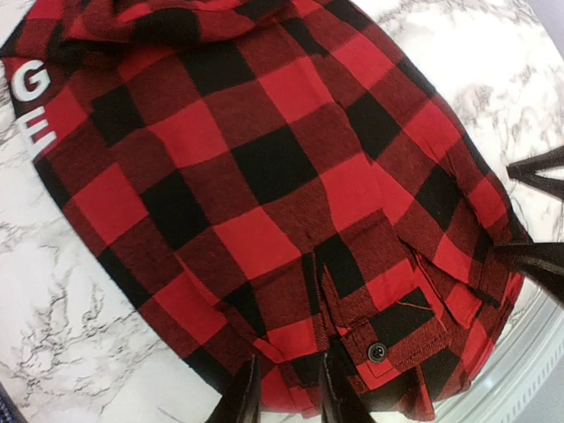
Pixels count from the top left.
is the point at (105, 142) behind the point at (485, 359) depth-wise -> no
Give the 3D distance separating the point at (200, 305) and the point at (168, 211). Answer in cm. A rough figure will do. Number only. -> 6
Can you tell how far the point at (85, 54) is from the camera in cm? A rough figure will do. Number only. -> 14
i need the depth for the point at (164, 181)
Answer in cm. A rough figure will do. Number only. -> 16
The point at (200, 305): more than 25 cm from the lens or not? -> no
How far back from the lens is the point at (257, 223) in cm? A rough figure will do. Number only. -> 16
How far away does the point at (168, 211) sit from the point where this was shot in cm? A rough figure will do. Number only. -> 16
